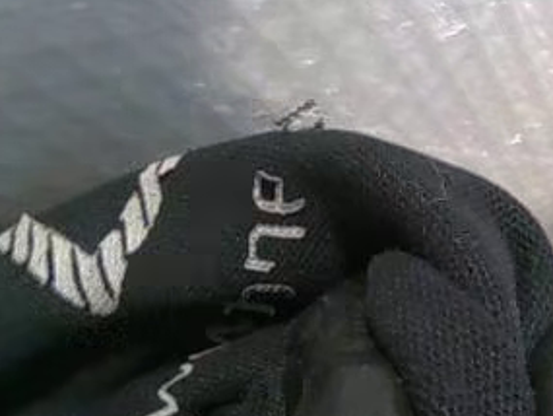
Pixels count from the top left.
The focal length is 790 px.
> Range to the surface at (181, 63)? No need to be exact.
14 centimeters
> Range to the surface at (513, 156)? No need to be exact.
21 centimeters
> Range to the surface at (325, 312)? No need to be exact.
9 centimeters
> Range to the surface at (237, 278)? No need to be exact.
11 centimeters
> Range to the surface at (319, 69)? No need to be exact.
15 centimeters
